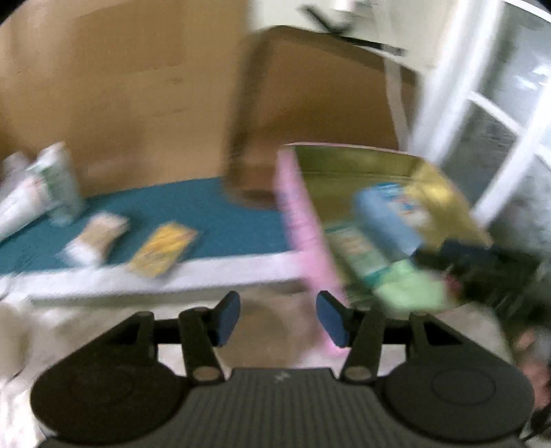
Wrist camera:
distance from camera to the surface at x=293, y=37?
approximately 296 mm

checking depth order, the surface at x=326, y=338 or the surface at x=453, y=233 nearer the camera?
the surface at x=326, y=338

Of the surface at x=249, y=16 and the surface at x=221, y=316, which sits deeper in the scene?
the surface at x=249, y=16

Find which of the surface at x=84, y=380 and the surface at x=208, y=32 lies farther from the camera.
the surface at x=208, y=32

how far is it the surface at x=326, y=338 to the surface at x=84, y=380
approximately 236 mm

How far would I have to move to get from the surface at x=221, y=316 to the surface at x=453, y=233 in a straight line?
approximately 450 mm

